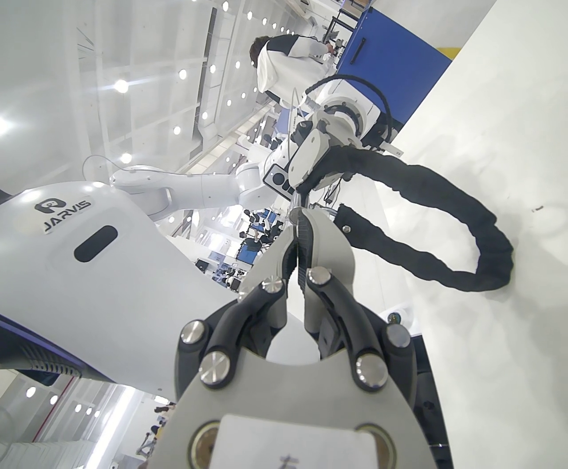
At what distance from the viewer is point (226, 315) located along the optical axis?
7.1 centimetres

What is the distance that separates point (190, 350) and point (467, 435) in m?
0.31

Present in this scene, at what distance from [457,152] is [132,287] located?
0.58 meters

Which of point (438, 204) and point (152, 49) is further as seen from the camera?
point (152, 49)

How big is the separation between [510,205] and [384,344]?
318mm

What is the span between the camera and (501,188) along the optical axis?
275 millimetres

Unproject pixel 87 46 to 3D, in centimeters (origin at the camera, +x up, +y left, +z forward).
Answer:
(196.5, 243.8, 223.4)

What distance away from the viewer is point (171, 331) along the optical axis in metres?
0.30

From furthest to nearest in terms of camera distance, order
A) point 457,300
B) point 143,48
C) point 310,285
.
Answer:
point 143,48 → point 457,300 → point 310,285

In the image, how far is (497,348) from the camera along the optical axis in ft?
0.70

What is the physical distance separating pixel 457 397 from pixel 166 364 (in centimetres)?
37.4

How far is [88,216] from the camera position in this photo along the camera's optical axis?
264mm

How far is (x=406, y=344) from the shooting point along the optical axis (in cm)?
6.5

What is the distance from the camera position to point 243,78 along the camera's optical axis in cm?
521.3

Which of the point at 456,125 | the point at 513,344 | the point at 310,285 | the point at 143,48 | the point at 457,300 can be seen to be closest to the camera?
the point at 310,285

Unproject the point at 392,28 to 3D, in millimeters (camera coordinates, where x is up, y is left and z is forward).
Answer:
(1165, -559, 1213)

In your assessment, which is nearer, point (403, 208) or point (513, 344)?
point (513, 344)

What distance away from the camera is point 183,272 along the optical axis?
1.189ft

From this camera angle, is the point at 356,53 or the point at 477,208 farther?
the point at 356,53

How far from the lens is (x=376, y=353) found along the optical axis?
0.197 feet

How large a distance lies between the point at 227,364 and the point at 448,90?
65.8cm

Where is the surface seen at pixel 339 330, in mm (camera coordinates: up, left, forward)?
(-40, -14, 72)

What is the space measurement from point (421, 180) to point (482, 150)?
0.751ft
